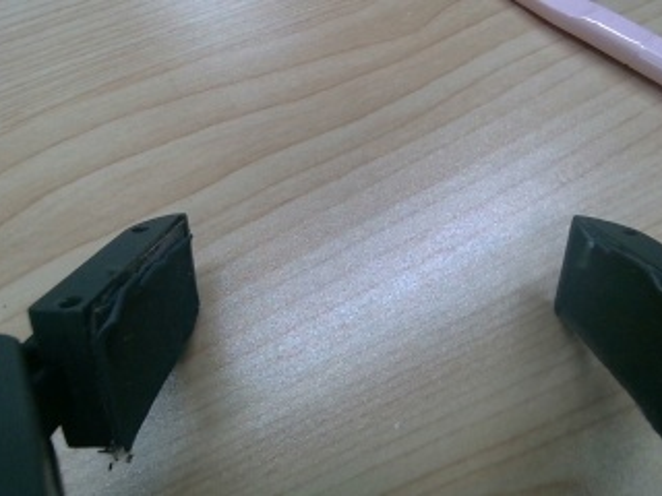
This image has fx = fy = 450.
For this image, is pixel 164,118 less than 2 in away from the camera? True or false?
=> False
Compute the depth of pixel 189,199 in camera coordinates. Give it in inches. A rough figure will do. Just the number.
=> 5
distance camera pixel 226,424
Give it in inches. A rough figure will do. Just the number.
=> 4
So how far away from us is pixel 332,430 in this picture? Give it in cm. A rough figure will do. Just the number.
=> 9
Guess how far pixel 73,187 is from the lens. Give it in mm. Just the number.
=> 118
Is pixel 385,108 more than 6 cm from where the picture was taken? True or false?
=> True
